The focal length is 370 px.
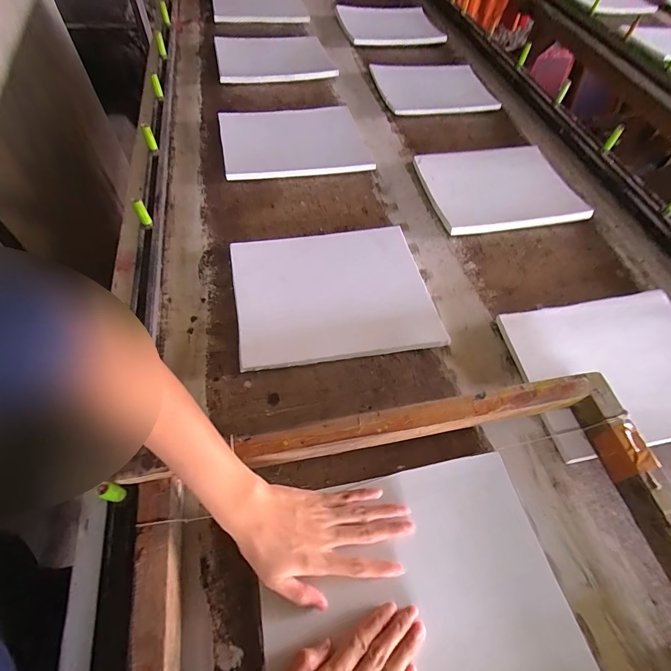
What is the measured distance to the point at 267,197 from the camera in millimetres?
644

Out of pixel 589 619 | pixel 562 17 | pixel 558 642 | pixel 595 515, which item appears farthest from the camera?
pixel 562 17

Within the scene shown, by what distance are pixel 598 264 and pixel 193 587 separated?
72.3 centimetres

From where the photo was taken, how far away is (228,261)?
1.824 ft

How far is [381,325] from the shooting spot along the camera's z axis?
49.3 cm

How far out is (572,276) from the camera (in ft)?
1.964

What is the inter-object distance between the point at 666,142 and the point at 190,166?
1.438 m

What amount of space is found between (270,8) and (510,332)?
53.44 inches

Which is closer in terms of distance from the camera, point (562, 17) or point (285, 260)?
point (285, 260)

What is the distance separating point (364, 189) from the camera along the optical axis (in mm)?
668

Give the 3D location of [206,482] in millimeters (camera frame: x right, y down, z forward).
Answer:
(-107, 122, 306)

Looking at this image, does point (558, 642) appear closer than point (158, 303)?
Yes

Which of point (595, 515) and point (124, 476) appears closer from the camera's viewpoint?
point (124, 476)

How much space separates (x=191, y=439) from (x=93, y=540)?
16.7 cm

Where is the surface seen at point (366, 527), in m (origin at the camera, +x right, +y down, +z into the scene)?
(0.029, 0.184, 0.352)

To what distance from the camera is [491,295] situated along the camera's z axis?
0.555 m

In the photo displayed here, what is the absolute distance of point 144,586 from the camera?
0.297 metres

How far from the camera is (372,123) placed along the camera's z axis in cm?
80.0

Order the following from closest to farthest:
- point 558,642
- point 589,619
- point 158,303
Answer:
point 558,642, point 589,619, point 158,303

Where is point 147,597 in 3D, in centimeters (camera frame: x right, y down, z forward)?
(-15.0, 20.9, 29.3)

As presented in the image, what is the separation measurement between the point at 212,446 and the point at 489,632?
29.0cm

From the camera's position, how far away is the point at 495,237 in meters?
0.631

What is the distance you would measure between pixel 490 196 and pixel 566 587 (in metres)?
0.602
